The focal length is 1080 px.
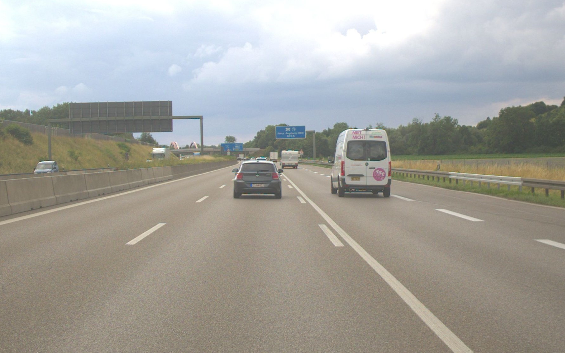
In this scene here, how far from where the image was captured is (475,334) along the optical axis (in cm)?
986

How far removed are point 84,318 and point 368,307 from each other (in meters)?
2.95

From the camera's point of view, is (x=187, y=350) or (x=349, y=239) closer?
(x=187, y=350)

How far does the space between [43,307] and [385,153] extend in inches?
1175

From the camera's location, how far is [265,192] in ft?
124

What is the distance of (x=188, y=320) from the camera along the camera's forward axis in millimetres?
10390

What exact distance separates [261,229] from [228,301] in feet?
39.4

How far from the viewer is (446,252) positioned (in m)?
18.5

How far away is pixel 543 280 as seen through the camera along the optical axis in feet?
46.9

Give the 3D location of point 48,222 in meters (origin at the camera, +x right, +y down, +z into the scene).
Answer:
(-5.57, 1.09, 25.79)

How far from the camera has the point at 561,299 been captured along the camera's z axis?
40.2 ft

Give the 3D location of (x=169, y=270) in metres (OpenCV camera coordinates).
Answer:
(-1.55, 1.28, 14.83)

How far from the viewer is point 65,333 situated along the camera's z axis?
9.70m

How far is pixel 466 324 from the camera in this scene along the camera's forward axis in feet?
34.0

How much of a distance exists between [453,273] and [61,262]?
18.9 feet

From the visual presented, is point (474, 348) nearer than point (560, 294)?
Yes

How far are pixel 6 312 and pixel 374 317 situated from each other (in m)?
3.67

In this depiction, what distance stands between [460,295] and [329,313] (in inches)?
92.2

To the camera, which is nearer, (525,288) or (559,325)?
(559,325)

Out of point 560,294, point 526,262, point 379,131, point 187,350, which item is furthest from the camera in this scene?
point 379,131

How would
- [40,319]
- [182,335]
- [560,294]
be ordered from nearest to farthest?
[182,335]
[40,319]
[560,294]

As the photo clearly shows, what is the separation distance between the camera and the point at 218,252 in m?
17.8

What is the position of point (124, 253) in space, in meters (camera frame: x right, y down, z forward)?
(-2.54, 1.24, 17.45)
